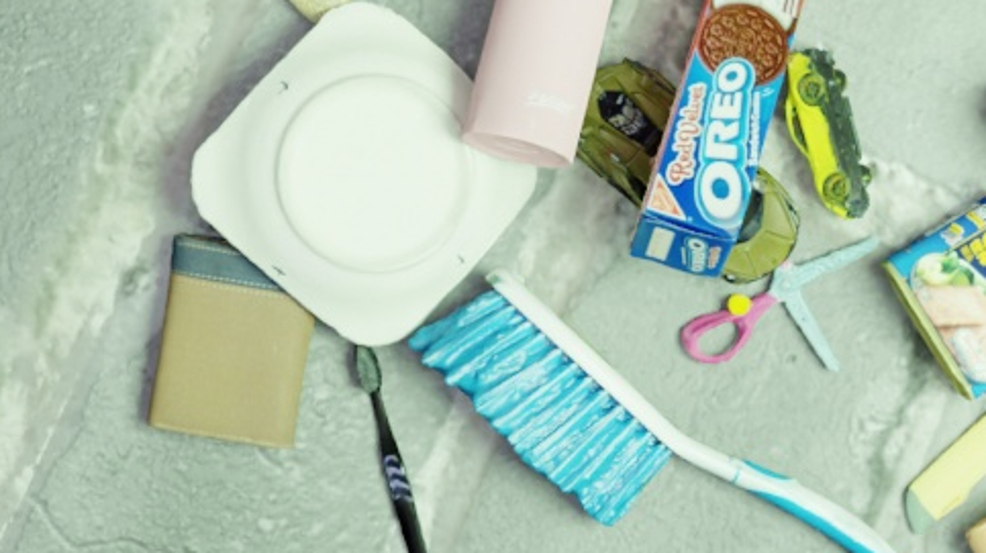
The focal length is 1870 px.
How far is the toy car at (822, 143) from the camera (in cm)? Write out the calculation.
Opposite edges: (801, 48), (850, 220)
Actual span ≈ 10.5 cm
Apparent span = √((850 − 801)² + (220 − 48)²) = 179 px
Depth = focal length × actual span / apparent span = 1870 × 10.5 / 179 = 109.7 cm
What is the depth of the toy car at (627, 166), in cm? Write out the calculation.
Opposite edges: (593, 88), (794, 250)
Actual span ≈ 15.1 cm
Apparent span = √((794 − 593)² + (250 − 88)²) = 258 px
Depth = focal length × actual span / apparent span = 1870 × 15.1 / 258 = 109.4 cm
